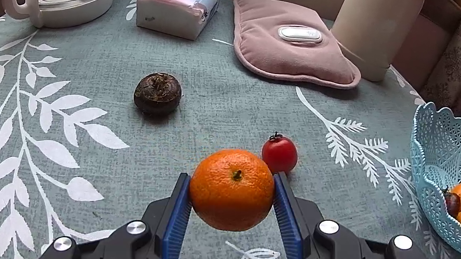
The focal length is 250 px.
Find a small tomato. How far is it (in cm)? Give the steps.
Pixel: (279, 155)
Endpoints: (266, 140), (293, 169)
Size in pixels = sqrt((293 - 266)^2 + (169 - 140)^2) = 40 px
Physical size ≈ 3.1 cm
Distance = focal length * physical size / size in pixels = 250 * 3.1 / 40 = 19.4 cm
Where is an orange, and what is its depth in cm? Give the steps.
Pixel: (232, 190)
Endpoints: (189, 190), (274, 190)
Size in pixels = 274 - 189 = 85 px
Physical size ≈ 3.8 cm
Distance = focal length * physical size / size in pixels = 250 * 3.8 / 85 = 11.2 cm
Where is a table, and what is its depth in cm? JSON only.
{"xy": [29, 213], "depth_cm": 12.1}
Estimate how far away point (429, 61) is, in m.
0.734
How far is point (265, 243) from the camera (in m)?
0.154
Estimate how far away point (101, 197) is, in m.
0.150
